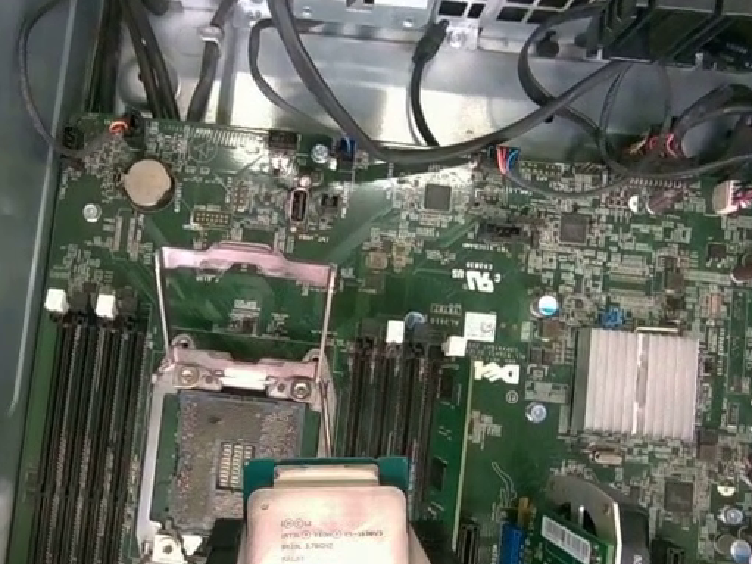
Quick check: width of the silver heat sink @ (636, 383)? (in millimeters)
about 49 millimeters
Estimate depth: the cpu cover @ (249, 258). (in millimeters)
about 246 millimeters
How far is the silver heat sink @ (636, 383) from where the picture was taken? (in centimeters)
about 23 centimeters
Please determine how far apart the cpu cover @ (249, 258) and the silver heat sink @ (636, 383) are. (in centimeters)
about 16 centimeters
